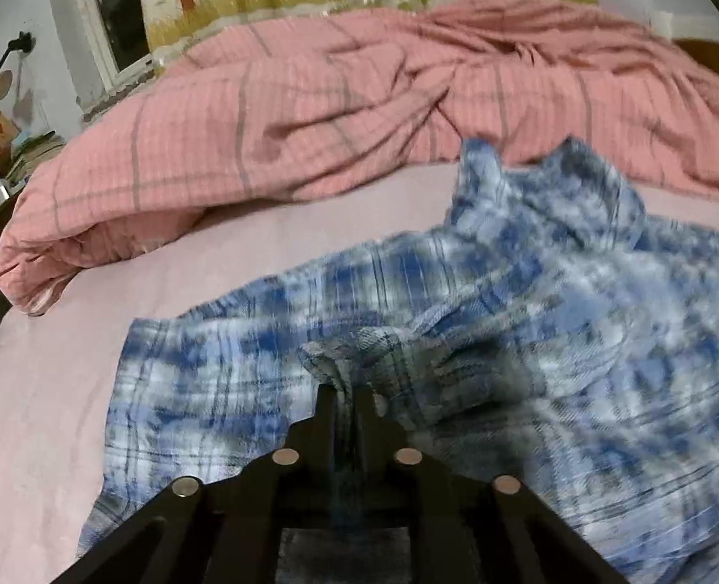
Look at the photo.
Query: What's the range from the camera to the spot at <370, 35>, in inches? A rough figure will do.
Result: 14 in
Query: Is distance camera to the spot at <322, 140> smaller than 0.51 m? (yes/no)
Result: yes
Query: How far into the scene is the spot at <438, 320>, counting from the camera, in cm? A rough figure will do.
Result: 15 cm
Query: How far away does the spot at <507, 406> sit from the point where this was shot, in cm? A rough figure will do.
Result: 11 cm
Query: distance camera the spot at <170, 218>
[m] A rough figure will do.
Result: 0.31 m
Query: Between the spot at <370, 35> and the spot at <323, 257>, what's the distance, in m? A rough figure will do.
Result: 0.38 m
